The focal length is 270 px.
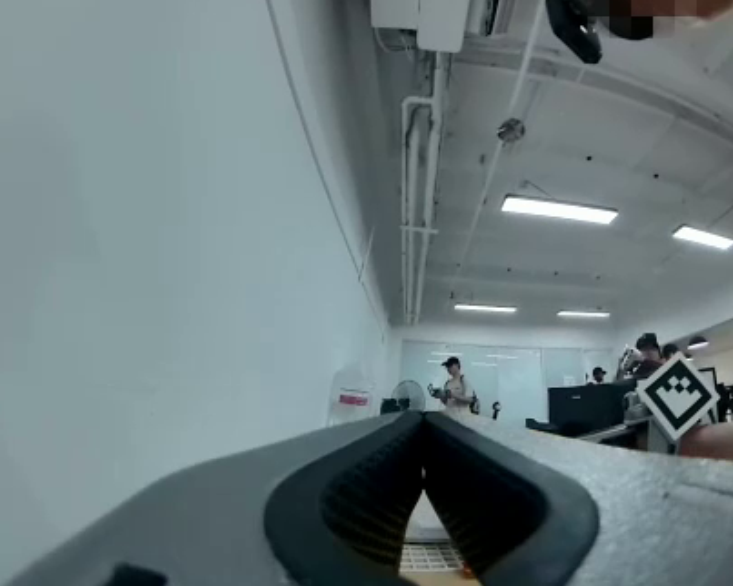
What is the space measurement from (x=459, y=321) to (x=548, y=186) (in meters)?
3.21

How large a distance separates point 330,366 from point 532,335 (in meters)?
4.82

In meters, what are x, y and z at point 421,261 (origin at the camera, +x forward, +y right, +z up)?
(3.307, 0.663, 0.393)

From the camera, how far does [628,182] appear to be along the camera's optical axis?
230.2cm

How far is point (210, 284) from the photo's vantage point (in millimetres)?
727

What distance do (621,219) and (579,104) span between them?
7.331 feet

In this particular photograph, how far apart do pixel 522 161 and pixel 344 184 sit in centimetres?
216.6

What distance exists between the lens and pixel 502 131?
1.54m

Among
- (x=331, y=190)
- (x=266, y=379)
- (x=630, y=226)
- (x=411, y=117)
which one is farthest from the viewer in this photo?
(x=630, y=226)

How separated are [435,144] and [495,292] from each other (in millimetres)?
4354

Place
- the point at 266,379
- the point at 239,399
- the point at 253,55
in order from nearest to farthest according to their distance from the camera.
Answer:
the point at 253,55, the point at 239,399, the point at 266,379

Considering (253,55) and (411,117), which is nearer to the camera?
(253,55)

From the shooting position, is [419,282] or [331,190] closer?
[331,190]

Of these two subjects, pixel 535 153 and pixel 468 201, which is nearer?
pixel 535 153

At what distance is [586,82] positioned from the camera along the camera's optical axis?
1382 mm

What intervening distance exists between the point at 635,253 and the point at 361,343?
4952mm

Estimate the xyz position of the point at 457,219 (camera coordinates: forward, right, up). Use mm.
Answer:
(3843, 1334, 1106)

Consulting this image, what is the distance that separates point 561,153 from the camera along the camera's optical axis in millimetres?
2311

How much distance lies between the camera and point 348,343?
2377 mm

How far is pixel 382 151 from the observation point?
247.5 centimetres

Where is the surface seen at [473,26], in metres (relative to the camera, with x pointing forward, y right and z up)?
(1.041, 0.515, 1.458)

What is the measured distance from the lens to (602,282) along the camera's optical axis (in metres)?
4.66

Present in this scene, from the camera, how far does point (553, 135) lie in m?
2.14
